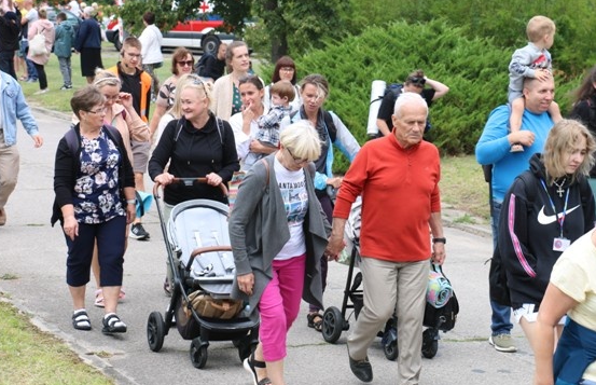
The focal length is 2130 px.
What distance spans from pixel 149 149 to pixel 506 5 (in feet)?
57.8

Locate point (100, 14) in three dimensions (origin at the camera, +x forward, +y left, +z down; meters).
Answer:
(47.55, 4.41, -3.97)

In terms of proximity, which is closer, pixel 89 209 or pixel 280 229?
pixel 280 229

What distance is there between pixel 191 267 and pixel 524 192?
3.32 meters

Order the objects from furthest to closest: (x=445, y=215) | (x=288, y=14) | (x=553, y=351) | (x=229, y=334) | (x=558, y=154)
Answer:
(x=288, y=14), (x=445, y=215), (x=229, y=334), (x=558, y=154), (x=553, y=351)

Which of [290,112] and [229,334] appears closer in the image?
[229,334]

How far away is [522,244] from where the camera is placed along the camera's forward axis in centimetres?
1172

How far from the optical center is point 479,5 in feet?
123

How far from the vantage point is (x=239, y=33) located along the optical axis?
142 feet

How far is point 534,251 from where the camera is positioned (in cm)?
1177

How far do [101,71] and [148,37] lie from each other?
2425 centimetres

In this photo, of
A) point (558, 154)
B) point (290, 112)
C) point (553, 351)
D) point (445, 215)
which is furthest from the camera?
point (445, 215)

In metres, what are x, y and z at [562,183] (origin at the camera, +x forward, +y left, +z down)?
(11.79, -1.46, -0.05)

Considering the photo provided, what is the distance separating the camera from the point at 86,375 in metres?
12.9

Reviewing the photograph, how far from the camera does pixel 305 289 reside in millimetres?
13039

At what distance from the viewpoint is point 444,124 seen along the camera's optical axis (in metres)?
30.0

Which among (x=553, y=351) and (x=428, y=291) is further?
(x=428, y=291)

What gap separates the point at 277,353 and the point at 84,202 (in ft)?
10.9

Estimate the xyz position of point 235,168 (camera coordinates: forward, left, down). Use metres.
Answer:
(16.21, 0.48, -0.18)

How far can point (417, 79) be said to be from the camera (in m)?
18.3

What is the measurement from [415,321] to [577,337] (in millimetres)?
4305

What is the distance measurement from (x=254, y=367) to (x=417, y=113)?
194 centimetres

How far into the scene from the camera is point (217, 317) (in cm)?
1393
